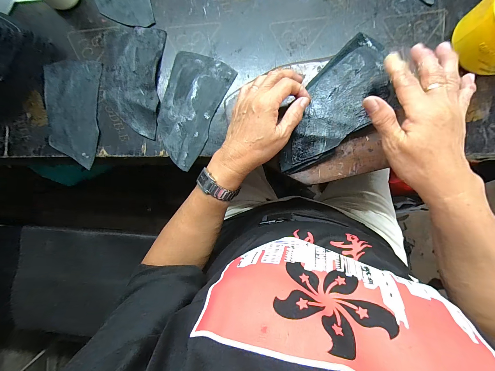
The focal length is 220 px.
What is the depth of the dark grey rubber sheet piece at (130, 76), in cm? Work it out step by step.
Edge pixels: (154, 28), (143, 136)
Actual size ≈ 17.0 cm
Size in the image = sqrt((154 - 143)^2 + (136 - 28)^2) = 109 px
Depth = focal length * actual size / size in the image = 220 * 17.0 / 109 = 34.3 cm
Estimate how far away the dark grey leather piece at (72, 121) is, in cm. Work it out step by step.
Edge pixels: (88, 60), (88, 169)
Actual size ≈ 17.1 cm
Size in the image = 169 - 60 = 109 px
Depth = focal length * actual size / size in the image = 220 * 17.1 / 109 = 34.5 cm
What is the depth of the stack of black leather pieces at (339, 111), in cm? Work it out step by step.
Edge pixels: (279, 159), (389, 79)
Actual size ≈ 18.2 cm
Size in the image = sqrt((389 - 279)^2 + (159 - 79)^2) = 136 px
Depth = focal length * actual size / size in the image = 220 * 18.2 / 136 = 29.4 cm
